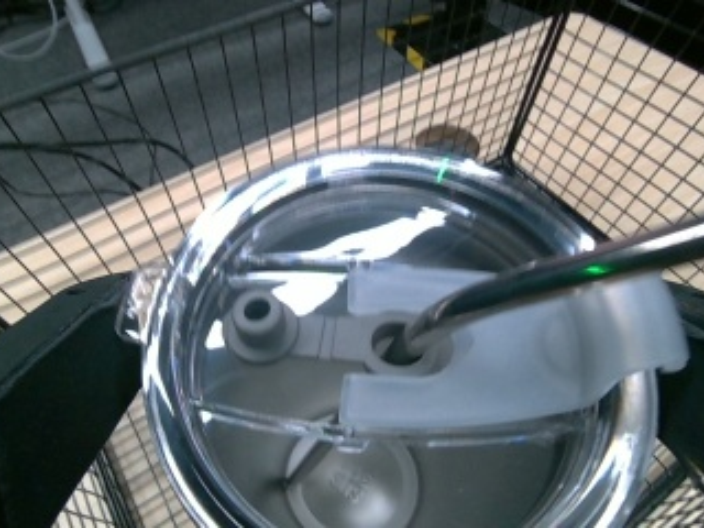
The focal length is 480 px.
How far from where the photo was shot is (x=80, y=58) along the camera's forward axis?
1.480 meters

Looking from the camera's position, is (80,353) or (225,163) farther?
(225,163)

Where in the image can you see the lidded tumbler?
[394,355]

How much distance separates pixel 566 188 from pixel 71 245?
0.353 metres

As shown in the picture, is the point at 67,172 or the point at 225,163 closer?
the point at 225,163

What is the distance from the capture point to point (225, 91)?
142.9 cm

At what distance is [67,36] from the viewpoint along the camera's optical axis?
5.059 ft

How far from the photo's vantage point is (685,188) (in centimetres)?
36.4

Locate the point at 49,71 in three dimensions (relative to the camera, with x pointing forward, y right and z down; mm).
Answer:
(1440, -943, -601)

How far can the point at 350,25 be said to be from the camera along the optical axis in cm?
155.4

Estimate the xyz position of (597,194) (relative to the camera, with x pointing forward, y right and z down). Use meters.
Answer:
(0.353, 0.178, -0.050)

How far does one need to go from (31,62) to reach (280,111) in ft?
2.717

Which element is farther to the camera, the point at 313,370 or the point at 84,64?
the point at 84,64

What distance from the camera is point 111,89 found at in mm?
1416

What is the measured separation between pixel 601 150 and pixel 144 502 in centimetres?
36.7

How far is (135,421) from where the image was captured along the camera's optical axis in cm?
24.1

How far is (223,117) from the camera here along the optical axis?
4.496 ft

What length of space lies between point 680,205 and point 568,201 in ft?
0.270
